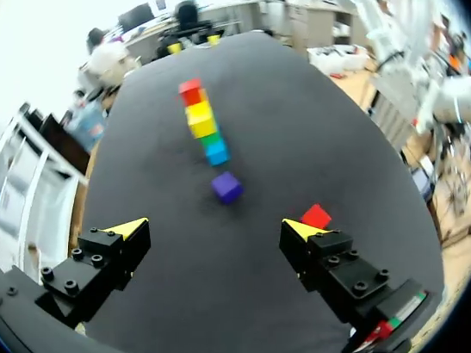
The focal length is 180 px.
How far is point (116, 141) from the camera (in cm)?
44.1
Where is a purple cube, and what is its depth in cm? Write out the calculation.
Pixel: (226, 188)
Edges: (216, 177), (236, 197)
Apparent span = √((236 - 216)² + (197 - 177)²) = 28 px
Actual span ≈ 4.2 cm
Distance from the camera = focal length × actual span / apparent span = 180 × 4.2 / 28 = 27.0 cm
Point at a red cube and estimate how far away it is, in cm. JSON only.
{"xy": [316, 215], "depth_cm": 19.4}
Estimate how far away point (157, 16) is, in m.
2.139
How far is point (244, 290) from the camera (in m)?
0.184
